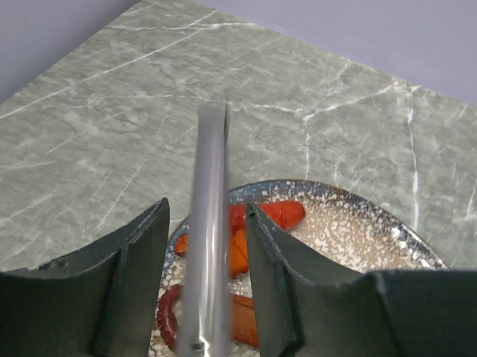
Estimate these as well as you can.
The off-center distance of the speckled plate seen at x=344, y=226 from the gripper centerline is 13 centimetres right.
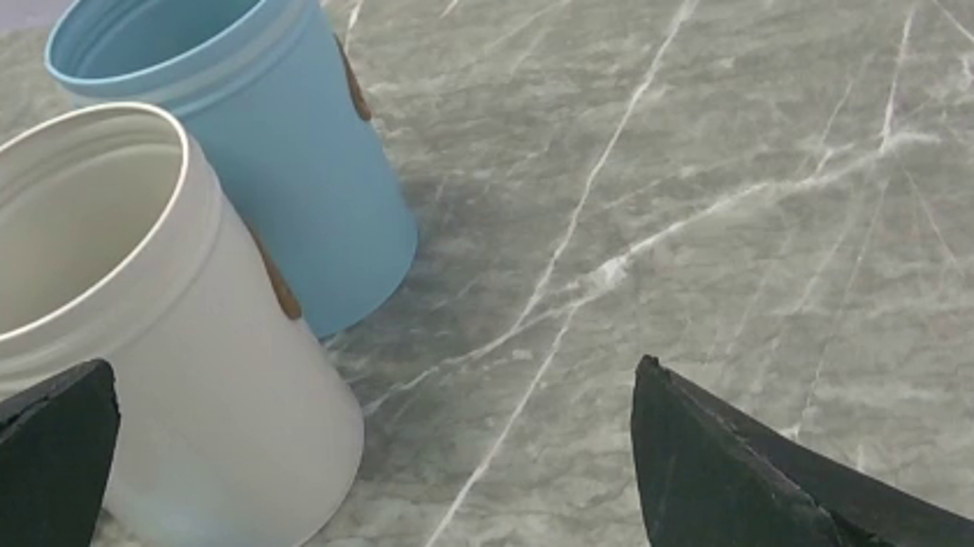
The off-center distance of the blue cup seen at x=246, y=82 from the gripper centerline is 5 centimetres left.
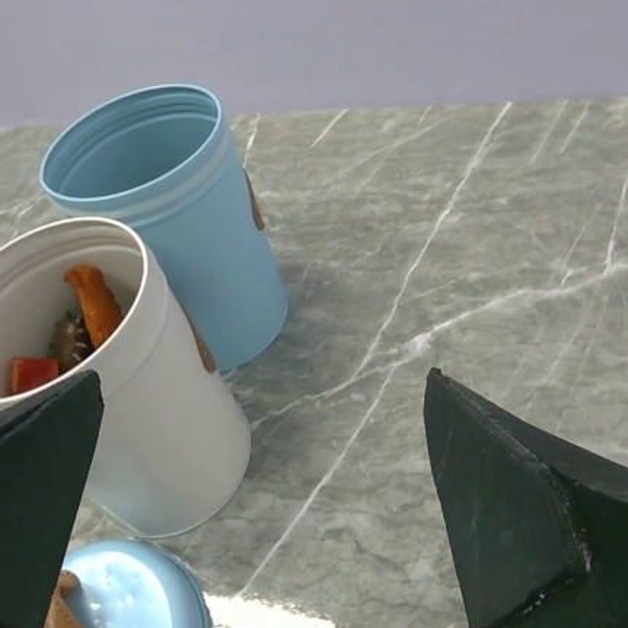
The off-center distance of the blue lid seen at x=140, y=603 from the gripper centerline is 6 centimetres left.
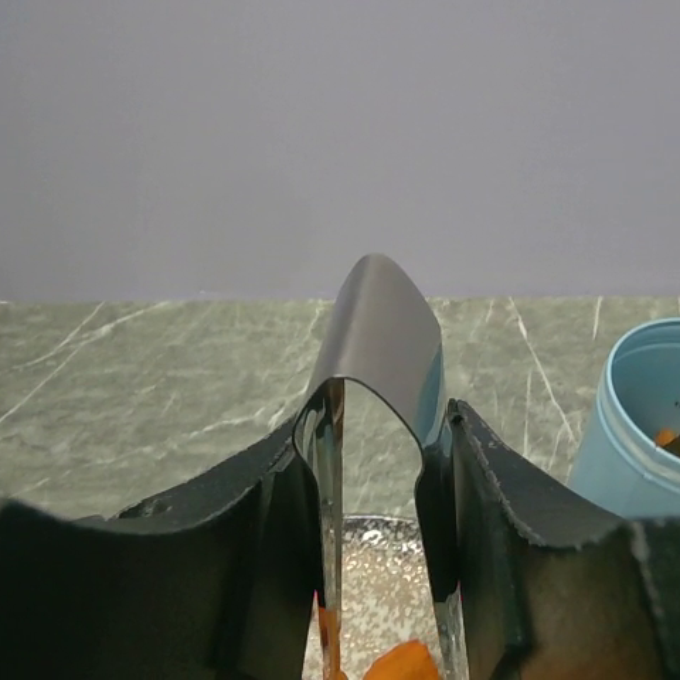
The off-center distance of the speckled plate seen at x=388, y=612 from the gripper centerline is 1 centimetre left.
